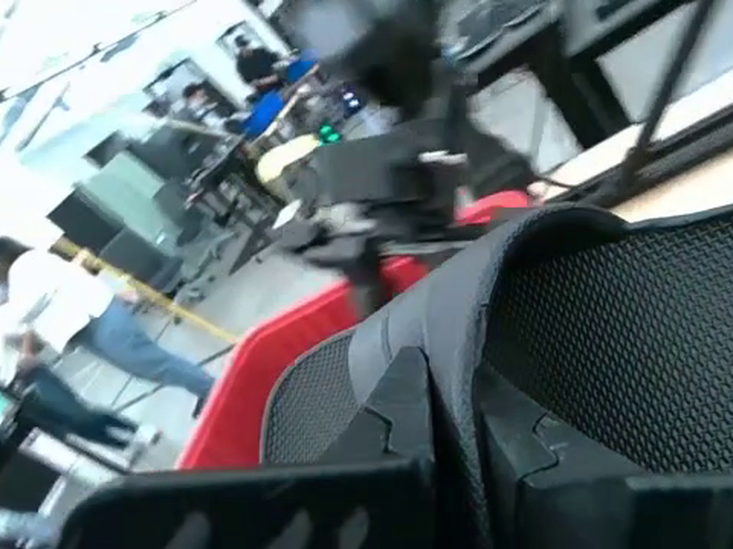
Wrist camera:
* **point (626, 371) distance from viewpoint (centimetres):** 11.3
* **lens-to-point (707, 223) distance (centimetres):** 11.7
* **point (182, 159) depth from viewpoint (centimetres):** 439.7
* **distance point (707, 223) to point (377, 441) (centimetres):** 10.4
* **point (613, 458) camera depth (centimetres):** 5.8
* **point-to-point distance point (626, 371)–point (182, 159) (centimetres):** 470.4
